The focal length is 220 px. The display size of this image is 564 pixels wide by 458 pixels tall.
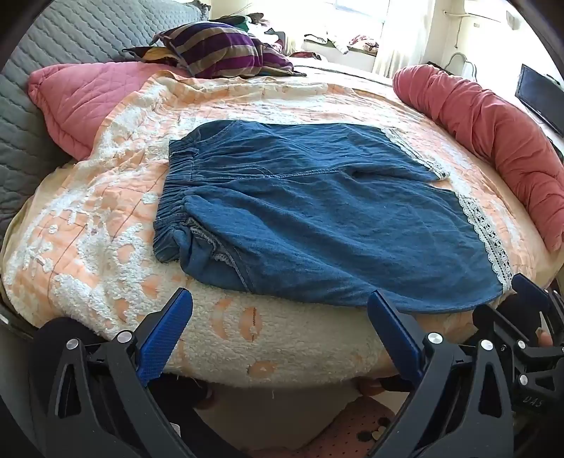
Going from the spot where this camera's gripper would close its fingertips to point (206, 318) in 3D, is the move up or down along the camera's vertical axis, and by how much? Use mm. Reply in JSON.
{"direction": "down", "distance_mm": 35}

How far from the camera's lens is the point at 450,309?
0.161m

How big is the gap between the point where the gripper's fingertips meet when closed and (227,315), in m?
0.062

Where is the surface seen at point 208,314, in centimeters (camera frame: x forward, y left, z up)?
(16.1, 5.8, -6.7)

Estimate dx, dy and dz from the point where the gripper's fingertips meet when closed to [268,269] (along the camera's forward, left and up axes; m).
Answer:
(0.031, 0.009, 0.007)

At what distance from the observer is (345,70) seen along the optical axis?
1.109 meters

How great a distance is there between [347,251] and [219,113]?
42.3 centimetres

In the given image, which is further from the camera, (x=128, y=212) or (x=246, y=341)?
(x=128, y=212)

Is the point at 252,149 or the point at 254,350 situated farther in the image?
the point at 252,149

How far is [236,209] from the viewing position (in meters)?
0.208

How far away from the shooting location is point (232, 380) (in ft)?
0.523

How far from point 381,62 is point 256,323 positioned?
324.9 cm

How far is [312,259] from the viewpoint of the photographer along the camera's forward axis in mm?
171

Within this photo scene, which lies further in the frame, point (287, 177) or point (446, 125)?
point (446, 125)

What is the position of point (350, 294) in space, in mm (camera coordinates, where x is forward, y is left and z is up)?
(157, -55, -48)

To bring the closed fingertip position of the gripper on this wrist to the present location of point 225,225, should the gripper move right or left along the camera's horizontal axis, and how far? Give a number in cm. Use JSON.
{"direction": "left", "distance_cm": 4.5}

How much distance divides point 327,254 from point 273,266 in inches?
2.27

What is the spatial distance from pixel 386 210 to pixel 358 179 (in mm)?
59

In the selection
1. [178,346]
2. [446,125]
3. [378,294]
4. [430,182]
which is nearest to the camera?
[378,294]

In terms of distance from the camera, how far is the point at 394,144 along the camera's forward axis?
411mm

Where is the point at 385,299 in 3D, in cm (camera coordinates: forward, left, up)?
(9.3, -5.2, -3.3)

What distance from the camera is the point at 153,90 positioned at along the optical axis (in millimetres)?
373

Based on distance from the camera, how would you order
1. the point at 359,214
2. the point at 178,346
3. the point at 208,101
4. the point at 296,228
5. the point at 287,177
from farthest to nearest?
the point at 208,101, the point at 287,177, the point at 359,214, the point at 296,228, the point at 178,346

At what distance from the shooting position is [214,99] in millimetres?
486

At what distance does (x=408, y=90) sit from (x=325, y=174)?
87.8 cm

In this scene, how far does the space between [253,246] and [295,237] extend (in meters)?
0.049

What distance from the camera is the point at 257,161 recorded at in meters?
0.278
